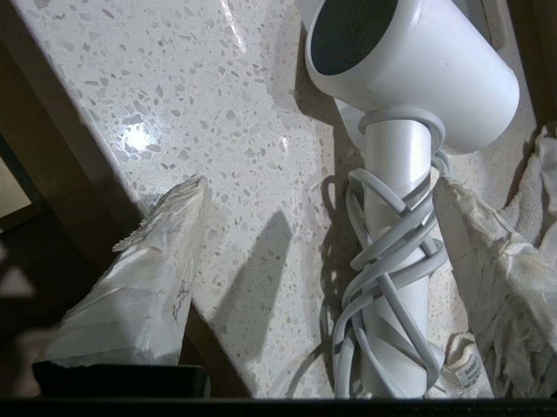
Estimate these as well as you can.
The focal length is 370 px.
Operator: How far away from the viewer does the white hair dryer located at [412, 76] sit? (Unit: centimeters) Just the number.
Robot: 17.4
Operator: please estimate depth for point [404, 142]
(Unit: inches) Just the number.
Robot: 7.5
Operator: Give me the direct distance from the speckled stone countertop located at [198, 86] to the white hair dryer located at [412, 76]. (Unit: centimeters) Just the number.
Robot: 10.1
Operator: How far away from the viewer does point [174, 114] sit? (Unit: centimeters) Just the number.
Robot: 16.3
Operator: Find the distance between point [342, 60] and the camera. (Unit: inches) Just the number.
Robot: 7.2
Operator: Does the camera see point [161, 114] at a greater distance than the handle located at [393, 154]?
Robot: no
